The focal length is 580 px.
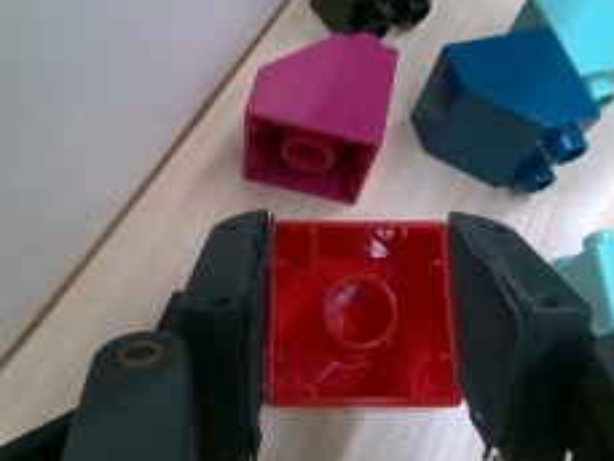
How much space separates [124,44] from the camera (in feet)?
0.338

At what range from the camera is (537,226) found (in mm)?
163

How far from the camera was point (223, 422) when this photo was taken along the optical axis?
0.078m

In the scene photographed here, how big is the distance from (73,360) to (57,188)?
0.047m

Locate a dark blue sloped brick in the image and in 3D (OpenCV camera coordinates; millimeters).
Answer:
(500, 100), at (47, -31, 140)

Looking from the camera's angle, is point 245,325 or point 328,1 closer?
point 245,325

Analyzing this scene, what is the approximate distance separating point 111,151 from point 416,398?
0.077 m

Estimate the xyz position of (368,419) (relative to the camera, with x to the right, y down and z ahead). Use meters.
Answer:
(0.015, 0.045, 0.137)

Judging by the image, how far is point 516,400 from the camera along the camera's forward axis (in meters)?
0.076

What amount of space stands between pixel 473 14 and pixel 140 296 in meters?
0.139

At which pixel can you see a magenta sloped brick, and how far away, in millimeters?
[325, 113], 132 millimeters

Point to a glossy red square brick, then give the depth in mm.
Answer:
(360, 314), 95 mm

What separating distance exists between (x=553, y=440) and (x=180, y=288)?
0.095 m

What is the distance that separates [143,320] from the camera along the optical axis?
0.141 metres

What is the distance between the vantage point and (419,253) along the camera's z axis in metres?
0.104

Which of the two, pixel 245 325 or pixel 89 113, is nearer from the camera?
pixel 245 325

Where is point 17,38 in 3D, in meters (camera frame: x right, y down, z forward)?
(-0.039, -0.026, 0.079)

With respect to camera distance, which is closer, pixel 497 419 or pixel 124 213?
pixel 497 419

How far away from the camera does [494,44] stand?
0.483ft

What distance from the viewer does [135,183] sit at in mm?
138

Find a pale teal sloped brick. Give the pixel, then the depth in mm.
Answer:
(591, 22), 154 mm
